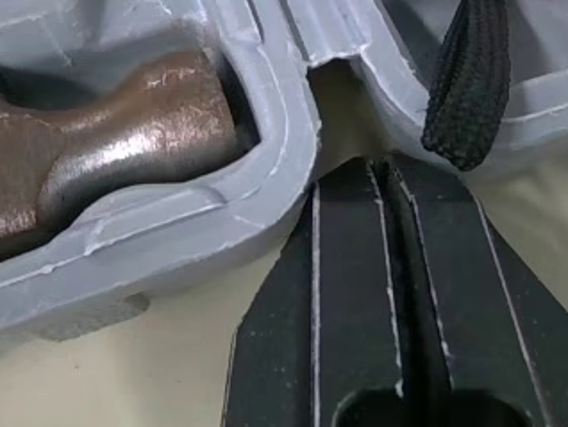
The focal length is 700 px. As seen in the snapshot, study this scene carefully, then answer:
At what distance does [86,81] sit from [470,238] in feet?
0.20

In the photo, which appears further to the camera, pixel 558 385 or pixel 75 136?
pixel 75 136

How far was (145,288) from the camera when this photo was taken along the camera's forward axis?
8.7 centimetres

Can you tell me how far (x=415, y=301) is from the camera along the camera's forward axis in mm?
70

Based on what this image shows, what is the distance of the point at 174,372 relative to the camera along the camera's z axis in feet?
0.30

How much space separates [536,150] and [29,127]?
0.07m

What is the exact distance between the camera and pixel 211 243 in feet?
0.27

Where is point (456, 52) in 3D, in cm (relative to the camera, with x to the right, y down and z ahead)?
(2.2, -2.1, 8.7)

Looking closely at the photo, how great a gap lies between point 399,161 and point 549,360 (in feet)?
0.12

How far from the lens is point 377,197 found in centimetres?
8.5

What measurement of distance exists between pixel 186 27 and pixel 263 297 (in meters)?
0.05

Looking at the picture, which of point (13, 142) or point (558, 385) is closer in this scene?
point (558, 385)

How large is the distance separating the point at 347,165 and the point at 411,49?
0.065 feet

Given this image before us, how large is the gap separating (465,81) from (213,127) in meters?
0.03

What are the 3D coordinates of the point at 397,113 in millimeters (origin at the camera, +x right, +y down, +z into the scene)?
(15, -13, 88)

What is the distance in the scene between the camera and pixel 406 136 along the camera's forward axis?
0.09 meters

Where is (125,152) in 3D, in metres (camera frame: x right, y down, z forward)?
(-0.019, -0.008, 0.087)

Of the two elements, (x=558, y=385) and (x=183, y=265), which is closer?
(x=558, y=385)

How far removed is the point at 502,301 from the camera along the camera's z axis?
6.6 centimetres

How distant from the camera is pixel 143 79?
9.0 cm

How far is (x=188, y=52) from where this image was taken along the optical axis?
0.09 meters
